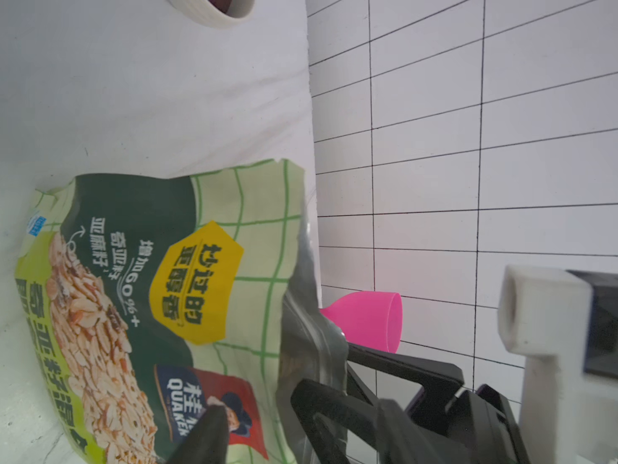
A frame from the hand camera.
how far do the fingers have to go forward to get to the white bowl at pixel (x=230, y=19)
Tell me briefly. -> Approximately 27.3 cm.
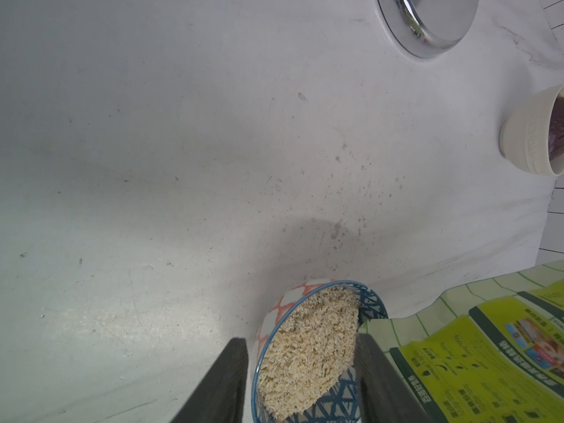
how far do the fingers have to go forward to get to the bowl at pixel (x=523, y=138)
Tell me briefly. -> Approximately 26.3 cm.
